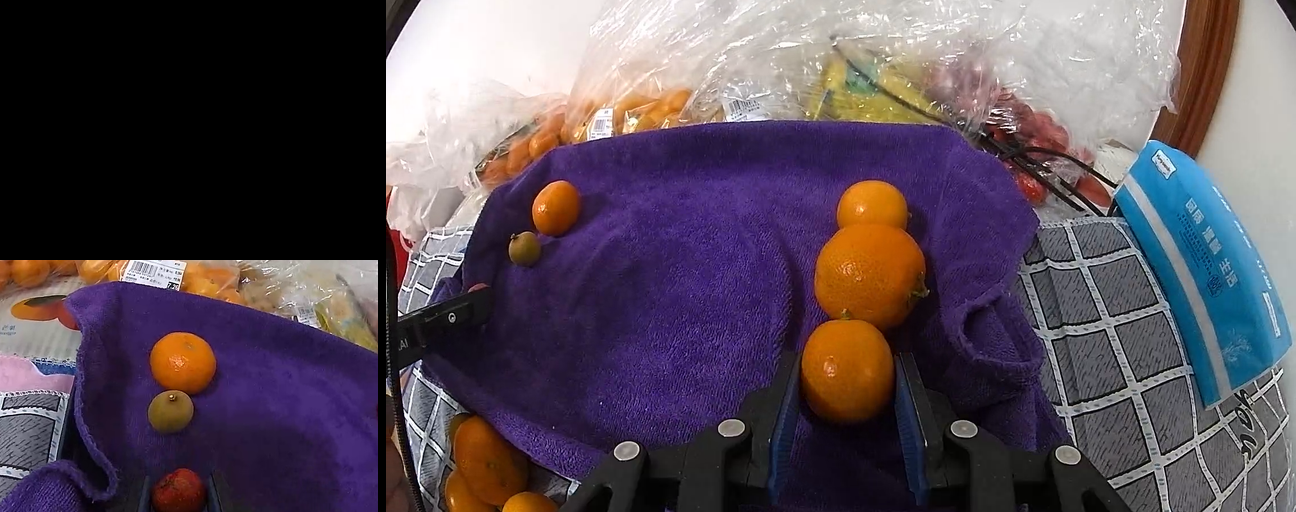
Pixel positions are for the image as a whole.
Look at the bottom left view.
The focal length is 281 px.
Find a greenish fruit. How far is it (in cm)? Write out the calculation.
Pixel: (170, 411)
Edges: (147, 412), (194, 412)
Size in the image = 194 - 147 = 47 px
Actual size ≈ 2.5 cm
Depth = focal length · actual size / size in the image = 281 · 2.5 / 47 = 14.9 cm
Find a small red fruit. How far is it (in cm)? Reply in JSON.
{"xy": [178, 496], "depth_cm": 10.2}
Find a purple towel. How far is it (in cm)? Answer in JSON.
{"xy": [297, 414], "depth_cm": 19.7}
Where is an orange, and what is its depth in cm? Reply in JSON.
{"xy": [183, 361], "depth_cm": 16.2}
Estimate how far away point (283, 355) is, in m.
0.227
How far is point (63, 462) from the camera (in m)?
0.098
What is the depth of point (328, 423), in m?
0.201
